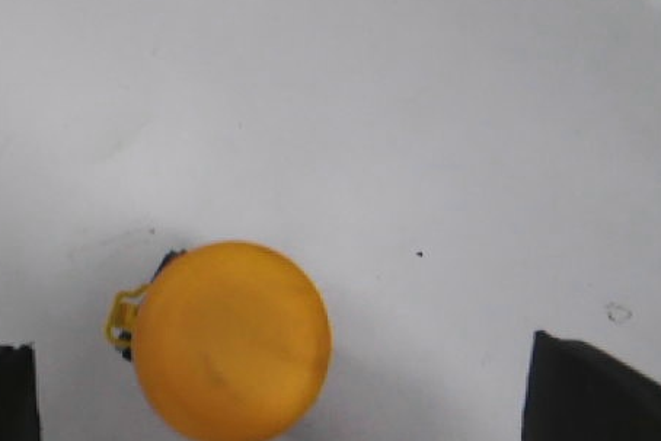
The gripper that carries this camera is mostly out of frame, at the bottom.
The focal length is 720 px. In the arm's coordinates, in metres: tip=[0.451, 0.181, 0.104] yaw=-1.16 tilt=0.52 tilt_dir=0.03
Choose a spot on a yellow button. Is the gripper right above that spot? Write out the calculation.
Yellow button: at (230, 338)
Going straight down, the gripper lands at: (254, 414)
Gap right in the image: about -0.006 m
Gap up in the image: about 0.014 m
Image right, in the arm's axes = (cos(yaw), sin(yaw)) = (cos(-1.16), sin(-1.16)) = (0.399, -0.917)
Image up, in the arm's axes = (-sin(yaw), cos(yaw)) = (0.917, 0.399)
Move = gap right * image right + gap up * image up = -0.006 * (0.399, -0.917) + 0.014 * (0.917, 0.399) = (0.010, 0.011) m
Goal = tip + move = (0.451, 0.181) + (0.010, 0.011) = (0.461, 0.192) m
Length of the move = sqrt(0.010^2 + 0.011^2) = 0.015 m
Lined up (within 0.02 m)? 0.015 < 0.02, so yes
